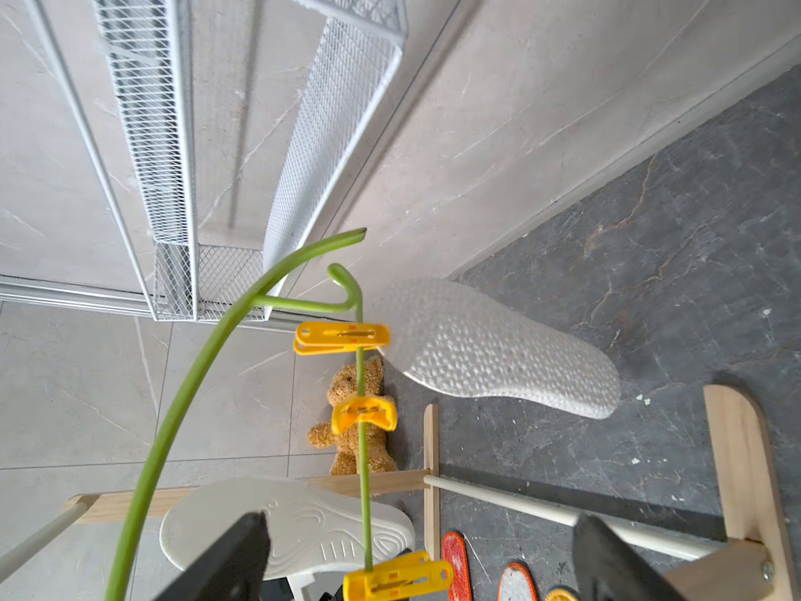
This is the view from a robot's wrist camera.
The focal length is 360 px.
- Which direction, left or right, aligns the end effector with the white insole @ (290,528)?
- left
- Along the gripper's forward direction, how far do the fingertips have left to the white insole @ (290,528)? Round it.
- 0.14 m
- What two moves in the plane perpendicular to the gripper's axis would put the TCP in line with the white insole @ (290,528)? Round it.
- 0.12 m to the left, then 0.20 m down
